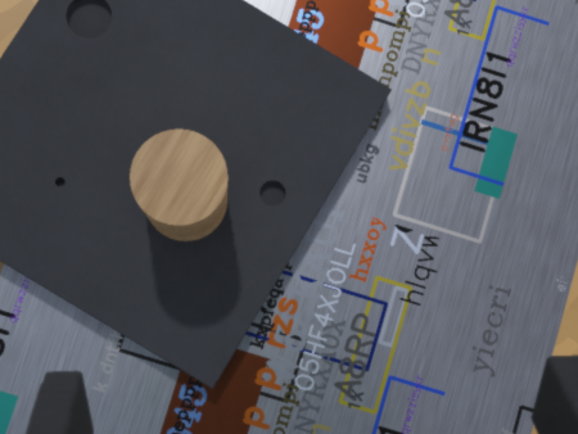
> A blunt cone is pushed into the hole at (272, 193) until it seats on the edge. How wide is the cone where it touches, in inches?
0.4 inches.
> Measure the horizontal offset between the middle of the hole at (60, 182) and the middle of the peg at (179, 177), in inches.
2.1 inches.
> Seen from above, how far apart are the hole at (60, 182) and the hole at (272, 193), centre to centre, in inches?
3.6 inches.
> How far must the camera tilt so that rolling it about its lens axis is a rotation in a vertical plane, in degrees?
80 degrees.
